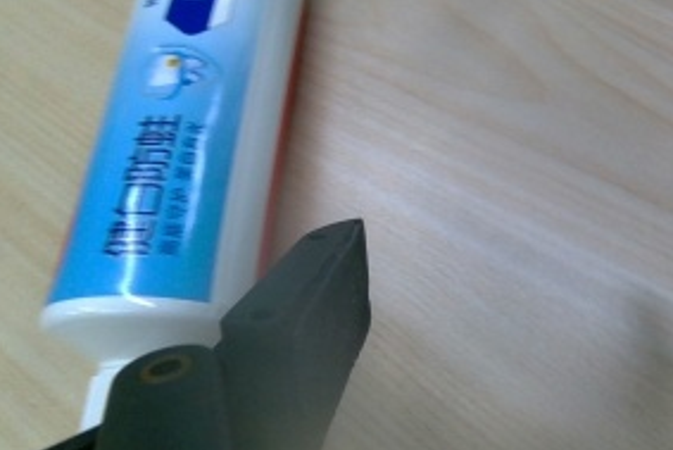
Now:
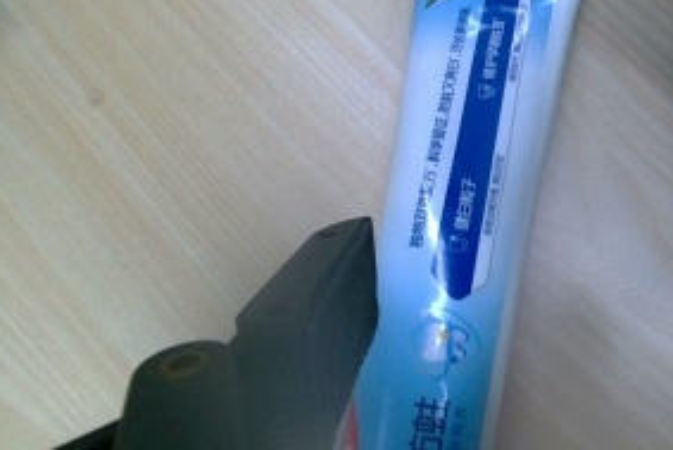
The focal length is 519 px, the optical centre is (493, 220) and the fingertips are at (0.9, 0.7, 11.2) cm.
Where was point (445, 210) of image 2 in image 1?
out of view
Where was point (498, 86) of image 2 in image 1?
out of view
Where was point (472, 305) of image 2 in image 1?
[211, 41]
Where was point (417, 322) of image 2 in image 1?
[147, 58]
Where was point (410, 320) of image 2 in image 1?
[139, 57]
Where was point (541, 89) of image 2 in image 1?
out of view
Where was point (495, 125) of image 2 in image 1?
out of view
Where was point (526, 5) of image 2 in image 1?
out of view
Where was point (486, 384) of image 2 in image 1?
[234, 110]
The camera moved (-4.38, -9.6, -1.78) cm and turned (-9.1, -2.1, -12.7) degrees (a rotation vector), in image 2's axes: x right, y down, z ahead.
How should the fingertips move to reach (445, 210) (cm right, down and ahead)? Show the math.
Match in image 1: out of view, so can't triangulate
Depth ≈ 13.8 cm
Right of the camera = (x - centre x) * depth / focal length = (445 - 493) * 13.8 / 519 = -1.3 cm
Down from the camera = (y - centre y) * depth / focal length = (210 - 220) * 13.8 / 519 = -0.3 cm
From the fingertips = (right, down, depth) - fingertips = (-1.3, -0.3, 13.8) - (0.9, 0.7, 11.2) = (-2.2, -1.0, 2.6) cm
Between the fingers? no
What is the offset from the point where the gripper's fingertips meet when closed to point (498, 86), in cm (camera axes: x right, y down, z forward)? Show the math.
Match in image 1: out of view, so can't triangulate
Depth ≈ 15.3 cm
Right of the camera = (x - centre x) * depth / focal length = (498 - 493) * 15.3 / 519 = 0.1 cm
Down from the camera = (y - centre y) * depth / focal length = (86 - 220) * 15.3 / 519 = -4.0 cm
From the fingertips = (right, down, depth) - fingertips = (0.1, -4.0, 15.3) - (0.9, 0.7, 11.2) = (-0.8, -4.7, 4.1) cm
Between the fingers? no
